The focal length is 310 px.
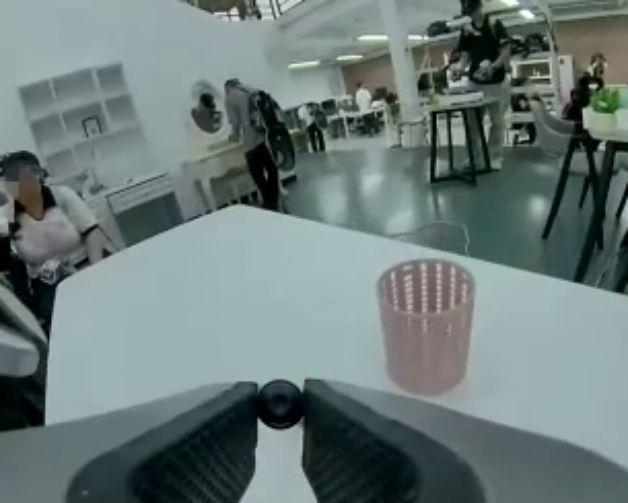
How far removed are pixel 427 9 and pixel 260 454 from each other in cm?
633.0

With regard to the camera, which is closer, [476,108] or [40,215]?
[40,215]

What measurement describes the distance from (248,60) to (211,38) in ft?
2.10

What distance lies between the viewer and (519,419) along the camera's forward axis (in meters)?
0.23

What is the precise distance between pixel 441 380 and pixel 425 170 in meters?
3.68

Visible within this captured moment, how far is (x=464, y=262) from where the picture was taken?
45.7 cm

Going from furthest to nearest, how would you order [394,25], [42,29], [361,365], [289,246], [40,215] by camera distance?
[394,25], [42,29], [40,215], [289,246], [361,365]

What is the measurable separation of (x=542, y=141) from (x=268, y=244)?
6.052 ft

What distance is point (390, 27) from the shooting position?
389.3cm

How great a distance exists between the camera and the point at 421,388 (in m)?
0.28

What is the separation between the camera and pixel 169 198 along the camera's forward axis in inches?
108.01

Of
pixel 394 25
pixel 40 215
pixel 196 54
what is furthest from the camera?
pixel 394 25

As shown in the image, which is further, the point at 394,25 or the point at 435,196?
the point at 394,25

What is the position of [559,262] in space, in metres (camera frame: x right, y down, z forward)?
(1.363, 0.085, 1.519)

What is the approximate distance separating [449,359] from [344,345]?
13.5cm

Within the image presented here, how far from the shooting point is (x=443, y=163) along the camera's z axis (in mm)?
3532

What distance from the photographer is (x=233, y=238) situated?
73.9 centimetres

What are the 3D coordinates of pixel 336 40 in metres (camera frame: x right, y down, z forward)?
(0.477, -3.778, 4.885)

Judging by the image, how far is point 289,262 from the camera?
57.1 cm

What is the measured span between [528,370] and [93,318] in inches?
26.46

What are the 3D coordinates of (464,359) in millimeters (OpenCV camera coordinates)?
(137, 99, 267)

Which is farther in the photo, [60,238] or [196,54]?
[196,54]

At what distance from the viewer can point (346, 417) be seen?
0.279 feet
